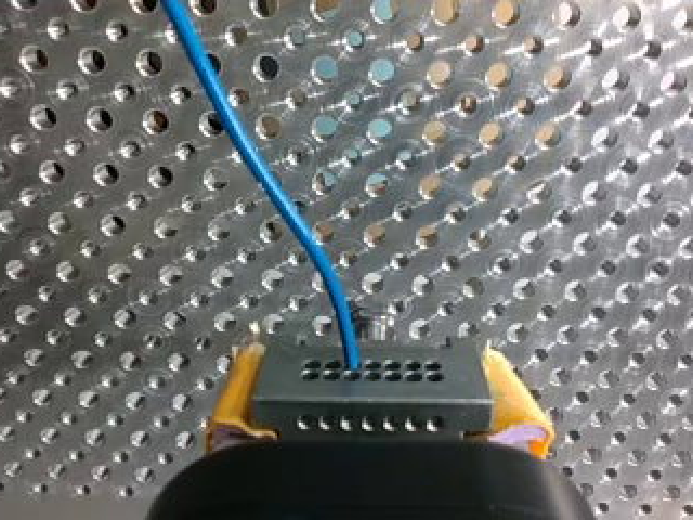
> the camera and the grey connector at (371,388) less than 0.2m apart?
Yes
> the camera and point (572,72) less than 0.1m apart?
No
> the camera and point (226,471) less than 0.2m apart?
Yes
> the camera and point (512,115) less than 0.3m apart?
Yes
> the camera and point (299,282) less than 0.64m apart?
Yes
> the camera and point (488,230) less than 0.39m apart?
Yes
